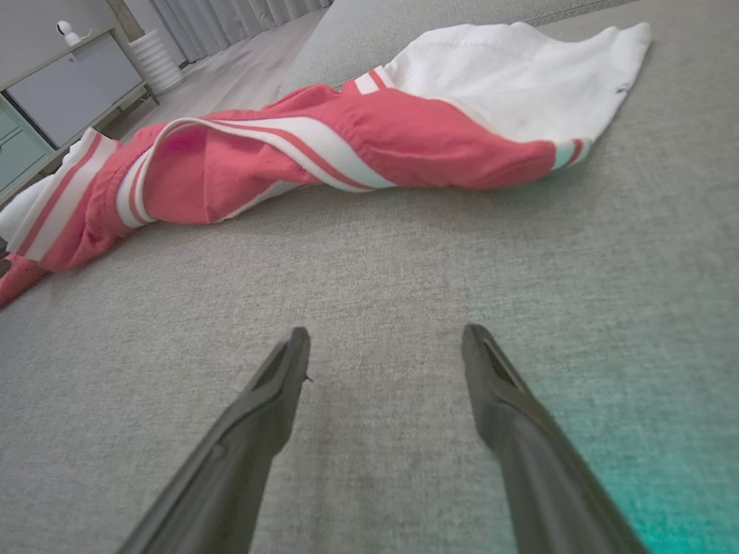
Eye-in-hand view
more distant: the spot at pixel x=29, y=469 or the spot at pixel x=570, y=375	the spot at pixel x=29, y=469
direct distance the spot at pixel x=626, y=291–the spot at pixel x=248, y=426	9.7cm
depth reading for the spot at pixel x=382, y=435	9.3cm
